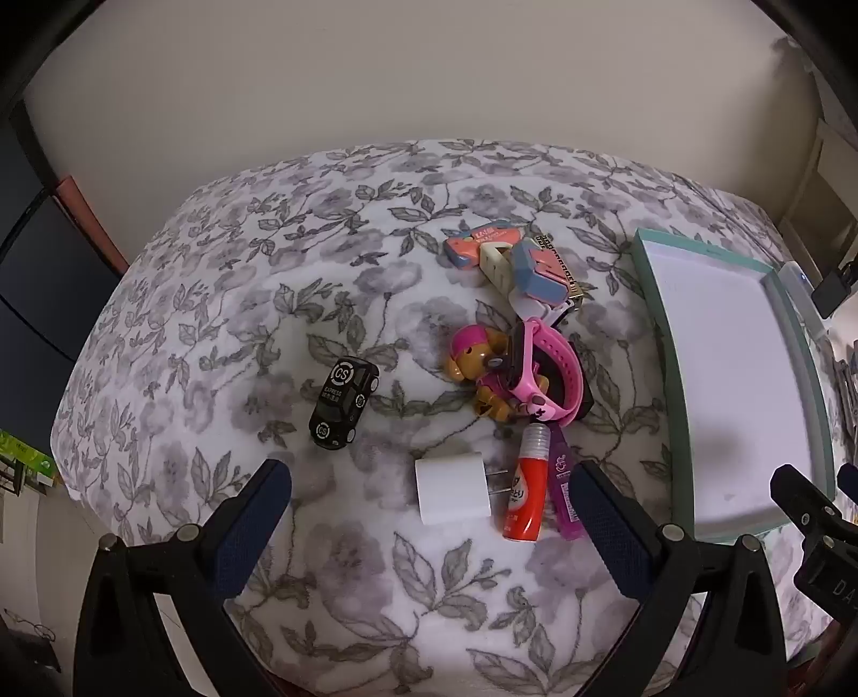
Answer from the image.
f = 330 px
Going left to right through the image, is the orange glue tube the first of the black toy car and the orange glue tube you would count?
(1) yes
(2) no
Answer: (2)
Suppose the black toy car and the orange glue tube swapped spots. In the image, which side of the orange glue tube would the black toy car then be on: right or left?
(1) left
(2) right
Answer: (2)
